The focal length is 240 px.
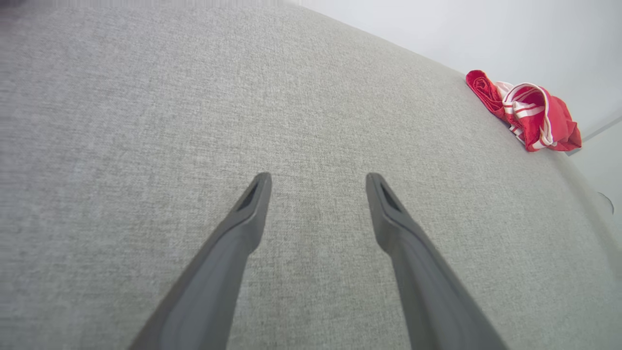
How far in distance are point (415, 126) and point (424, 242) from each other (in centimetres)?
18.5

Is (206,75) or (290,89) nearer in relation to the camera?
(206,75)

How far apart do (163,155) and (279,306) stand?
9.2 centimetres

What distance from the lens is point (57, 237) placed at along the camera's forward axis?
0.286 feet

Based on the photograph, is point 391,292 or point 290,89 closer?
point 391,292

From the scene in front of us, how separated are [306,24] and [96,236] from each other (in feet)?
0.901

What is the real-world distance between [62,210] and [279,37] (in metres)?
0.208

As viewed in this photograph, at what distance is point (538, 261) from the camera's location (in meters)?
0.202

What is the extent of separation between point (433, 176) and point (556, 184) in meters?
0.261

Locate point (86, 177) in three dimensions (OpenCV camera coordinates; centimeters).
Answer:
(-9.8, 0.4, 10.1)

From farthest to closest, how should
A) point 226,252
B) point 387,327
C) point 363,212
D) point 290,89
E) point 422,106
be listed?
point 422,106, point 290,89, point 363,212, point 387,327, point 226,252

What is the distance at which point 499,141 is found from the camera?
299 mm

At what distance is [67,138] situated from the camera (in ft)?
0.344

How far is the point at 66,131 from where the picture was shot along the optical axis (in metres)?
0.106

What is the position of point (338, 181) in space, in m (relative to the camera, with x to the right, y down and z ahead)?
(0.019, 0.009, 0.155)

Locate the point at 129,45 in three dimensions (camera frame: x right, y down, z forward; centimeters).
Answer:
(-11.5, -7.8, 14.7)

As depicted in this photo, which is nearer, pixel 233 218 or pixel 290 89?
pixel 233 218

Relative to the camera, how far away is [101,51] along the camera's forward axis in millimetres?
137

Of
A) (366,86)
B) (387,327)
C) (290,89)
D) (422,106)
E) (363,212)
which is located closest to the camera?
(387,327)

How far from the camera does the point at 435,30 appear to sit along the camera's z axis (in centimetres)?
52.1

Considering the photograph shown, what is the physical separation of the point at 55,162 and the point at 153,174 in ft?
0.128

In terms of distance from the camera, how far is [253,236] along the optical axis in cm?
8.2

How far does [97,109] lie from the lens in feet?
0.385
